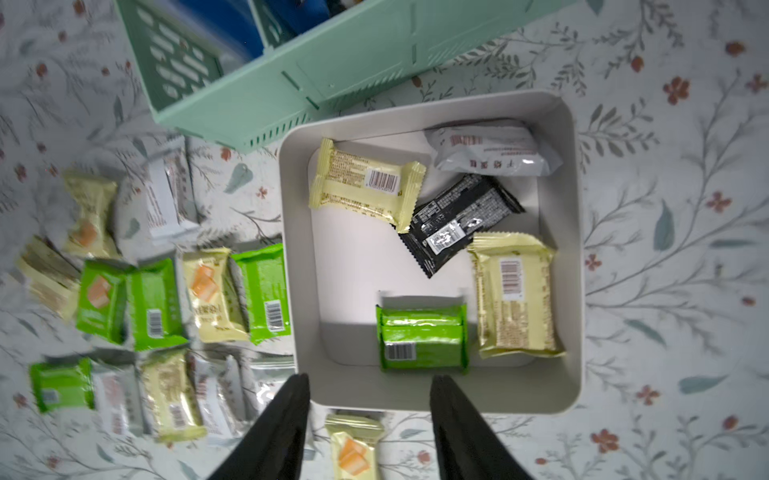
[request] which direction should the robot hand go, and how much, to face the yellow packet seen at (372, 187) straight on
[reply] Slide 0.002 m left and 0.024 m up.
[request] How far is the green packet seen at (423, 337) beyond where the jaws currently end, along the gripper axis?
[reply] About 0.096 m.
[request] How far must I push the gripper forward so the fingertips line up with the black packet seen at (476, 202)?
[reply] 0.127 m along the approach axis.
[request] Quick check: fingertips to the yellow packet seen at (372, 187), along the approach axis, how far?
[reply] About 0.144 m.
[request] Figure out whether the black packet seen at (476, 202) lies left or right of the hand.
[reply] Right!
[request] Compute the lateral displacement of the green packet seen at (423, 337) from the center of the fingertips.
[reply] For the green packet seen at (423, 337): 0.039 m right.
